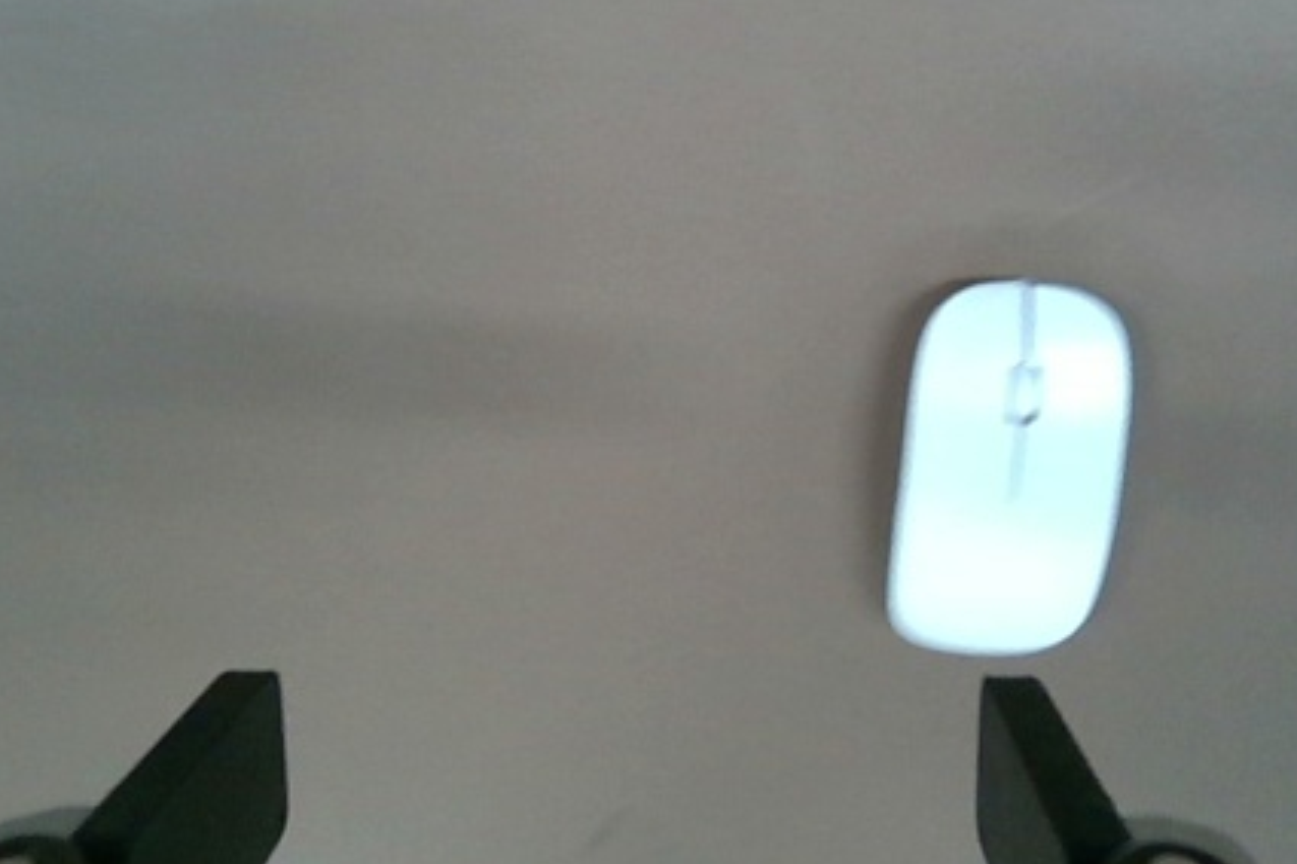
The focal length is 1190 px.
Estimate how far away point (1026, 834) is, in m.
0.128
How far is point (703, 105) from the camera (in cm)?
31.5
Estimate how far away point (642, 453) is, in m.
0.344
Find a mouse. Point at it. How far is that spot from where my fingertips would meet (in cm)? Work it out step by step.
Where the fingertips would meet: pixel (631, 741), depth ≈ 16.4 cm
Mouse: pixel (1017, 389), depth ≈ 30.7 cm
Forward = object depth − fingertip depth = 30.7 − 16.4 = 14.3 cm
Right of the fingertips ≈ 9.1 cm
Down from the fingertips ≈ -3.8 cm
Total distance = √(forward² + right² + down²) = √(14.3² + 9.1² + (-3.8)²) = 17.4 cm
